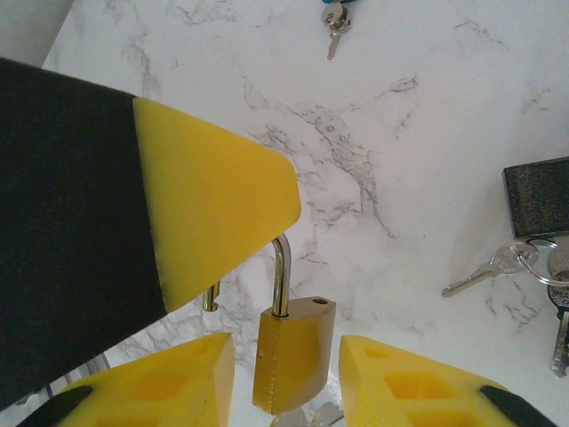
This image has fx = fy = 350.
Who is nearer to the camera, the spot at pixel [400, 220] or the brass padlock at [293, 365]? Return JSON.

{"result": "brass padlock at [293, 365]"}

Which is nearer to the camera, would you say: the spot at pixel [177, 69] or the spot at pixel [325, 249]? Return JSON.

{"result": "spot at pixel [325, 249]"}

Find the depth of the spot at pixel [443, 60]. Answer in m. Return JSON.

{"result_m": 0.170}

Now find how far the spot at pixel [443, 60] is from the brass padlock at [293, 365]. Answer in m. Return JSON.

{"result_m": 0.159}

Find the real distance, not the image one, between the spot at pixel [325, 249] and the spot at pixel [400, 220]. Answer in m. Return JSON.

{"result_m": 0.042}

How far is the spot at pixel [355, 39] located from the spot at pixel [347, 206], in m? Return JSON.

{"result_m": 0.098}

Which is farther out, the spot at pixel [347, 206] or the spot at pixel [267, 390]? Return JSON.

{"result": "spot at pixel [347, 206]"}

